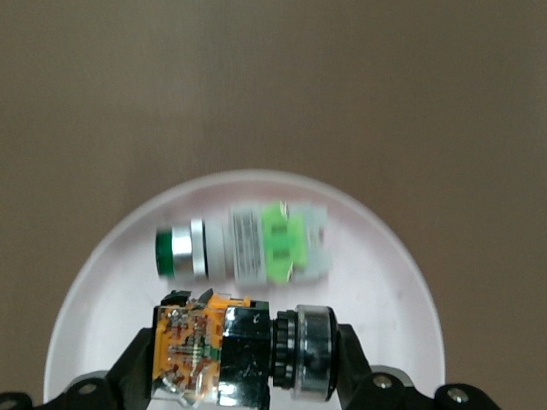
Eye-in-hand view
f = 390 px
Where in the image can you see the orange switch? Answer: (239,357)
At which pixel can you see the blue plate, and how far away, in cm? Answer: no blue plate in this image
